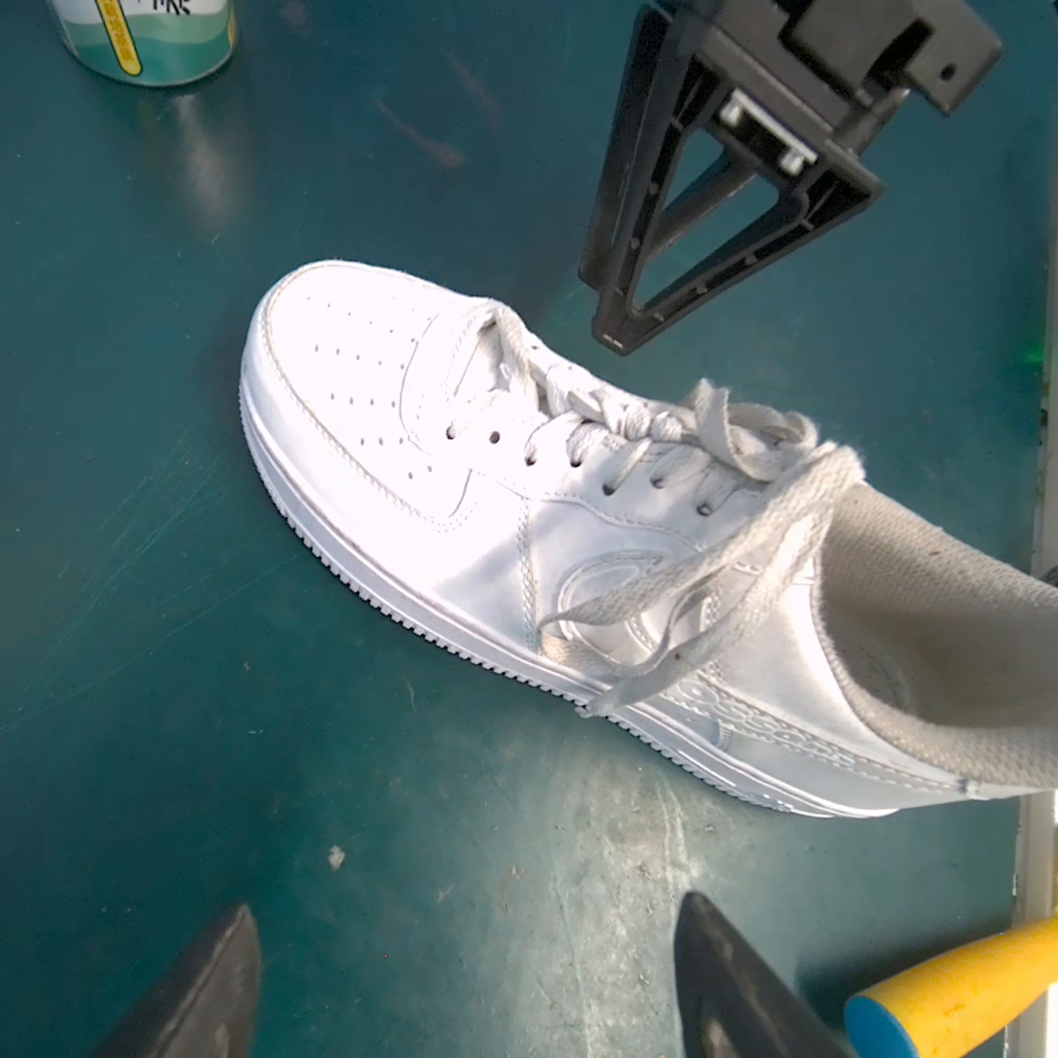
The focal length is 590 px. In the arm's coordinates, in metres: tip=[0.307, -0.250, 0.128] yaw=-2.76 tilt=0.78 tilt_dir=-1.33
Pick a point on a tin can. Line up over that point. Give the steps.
Tin can: pixel (147, 41)
Going straight down, the gripper lands at: (410, 850)
Gap right in the image: about -0.119 m
Gap up in the image: about 0.298 m
Image right, in the arm's axes = (cos(yaw), sin(yaw)) = (cos(-2.76), sin(-2.76)) = (-0.928, -0.372)
Image up, in the arm's axes = (-sin(yaw), cos(yaw)) = (0.372, -0.928)
Move = gap right * image right + gap up * image up = -0.119 * (-0.928, -0.372) + 0.298 * (0.372, -0.928) = (0.221, -0.232) m
New position = tip + move = (0.307, -0.250) + (0.221, -0.232) = (0.528, -0.482) m
Distance to move = sqrt(0.221^2 + (-0.232)^2) = 0.320 m
Lined up before moving (within 0.02 m)? 0.320 >= 0.02, so no
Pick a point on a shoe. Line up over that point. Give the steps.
Shoe: pixel (652, 556)
Going straight down, the gripper lands at: (410, 850)
Gap right in the image: about 0.062 m
Gap up in the image: about 0.076 m
Image right, in the arm's axes = (cos(yaw), sin(yaw)) = (cos(-2.76), sin(-2.76)) = (-0.928, -0.372)
Image up, in the arm's axes = (-sin(yaw), cos(yaw)) = (0.372, -0.928)
Move = gap right * image right + gap up * image up = 0.062 * (-0.928, -0.372) + 0.076 * (0.372, -0.928) = (-0.029, -0.094) m
New position = tip + move = (0.307, -0.250) + (-0.029, -0.094) = (0.278, -0.344) m
Distance to move = sqrt((-0.029)^2 + (-0.094)^2) = 0.098 m
Lined up before moving (within 0.02 m)? 0.098 >= 0.02, so no
